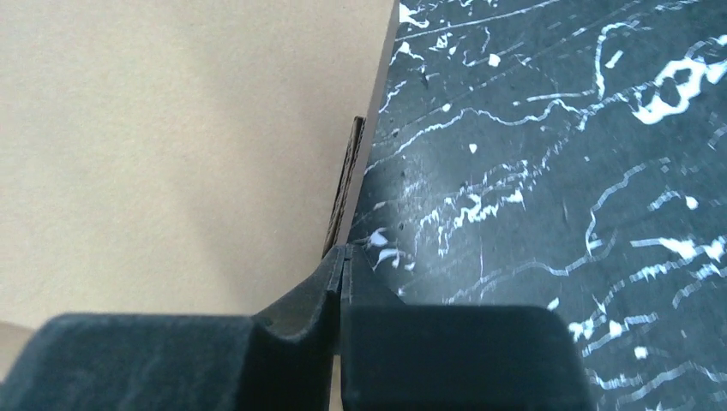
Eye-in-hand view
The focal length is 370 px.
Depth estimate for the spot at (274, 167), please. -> 15.0 centimeters
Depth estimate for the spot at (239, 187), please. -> 15.1 centimeters
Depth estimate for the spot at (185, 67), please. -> 14.7 centimeters
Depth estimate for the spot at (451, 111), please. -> 20.6 centimeters
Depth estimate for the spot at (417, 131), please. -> 20.8 centimeters
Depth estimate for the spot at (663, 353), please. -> 21.5 centimeters
